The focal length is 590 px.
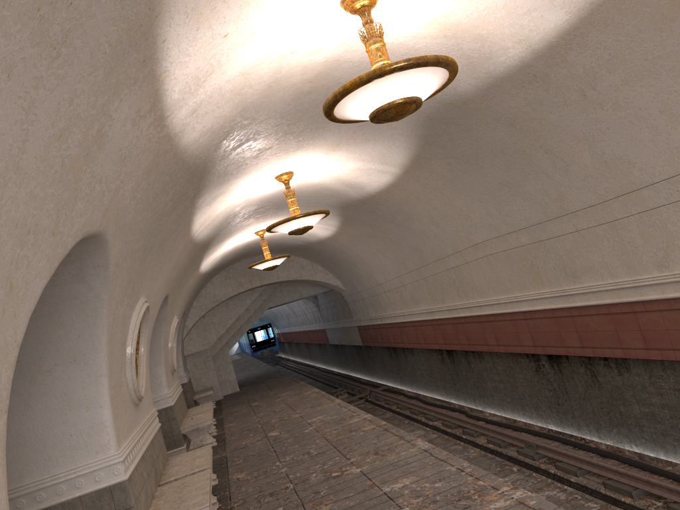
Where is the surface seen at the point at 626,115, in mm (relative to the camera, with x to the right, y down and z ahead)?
(2597, -1267, 5338)

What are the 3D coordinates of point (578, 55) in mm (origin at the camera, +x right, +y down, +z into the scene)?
(2032, -1698, 5011)

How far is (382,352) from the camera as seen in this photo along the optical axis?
17.7 metres

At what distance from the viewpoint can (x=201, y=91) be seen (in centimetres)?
425

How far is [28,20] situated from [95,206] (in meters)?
1.84

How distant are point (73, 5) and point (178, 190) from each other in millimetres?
3791

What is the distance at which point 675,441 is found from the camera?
22.1ft

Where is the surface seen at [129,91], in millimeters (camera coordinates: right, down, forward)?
(-1144, -885, 3196)

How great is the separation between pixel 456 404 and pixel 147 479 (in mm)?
8086

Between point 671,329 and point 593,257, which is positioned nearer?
point 671,329

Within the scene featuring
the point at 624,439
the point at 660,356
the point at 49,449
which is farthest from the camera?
the point at 624,439

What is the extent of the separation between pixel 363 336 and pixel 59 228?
16318 mm

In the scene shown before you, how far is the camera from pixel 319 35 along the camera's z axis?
15.4 feet

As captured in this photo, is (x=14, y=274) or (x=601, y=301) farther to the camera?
(x=601, y=301)

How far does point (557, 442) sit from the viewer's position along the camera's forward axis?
878cm

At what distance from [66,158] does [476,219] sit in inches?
274

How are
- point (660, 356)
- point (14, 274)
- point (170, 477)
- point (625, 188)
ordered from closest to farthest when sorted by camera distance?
point (14, 274), point (625, 188), point (660, 356), point (170, 477)

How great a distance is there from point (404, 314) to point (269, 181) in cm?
646

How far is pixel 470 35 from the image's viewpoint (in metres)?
5.11

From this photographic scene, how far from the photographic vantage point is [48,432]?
16.8 feet

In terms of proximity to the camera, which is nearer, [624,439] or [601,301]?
[601,301]

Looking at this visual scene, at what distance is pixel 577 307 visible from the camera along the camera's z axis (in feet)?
25.1

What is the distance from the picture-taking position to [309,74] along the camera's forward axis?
5396 mm
